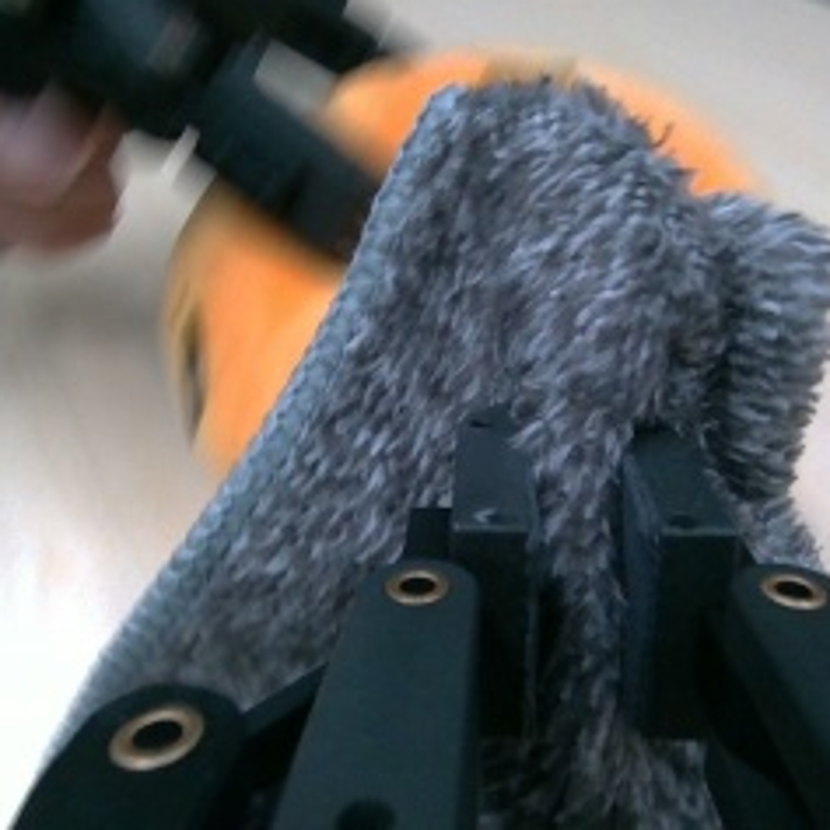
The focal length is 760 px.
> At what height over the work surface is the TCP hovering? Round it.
0.09 m.
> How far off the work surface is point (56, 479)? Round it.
0.00 m.
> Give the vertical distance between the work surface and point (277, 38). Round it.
0.10 m.
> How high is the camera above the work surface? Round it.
0.17 m.
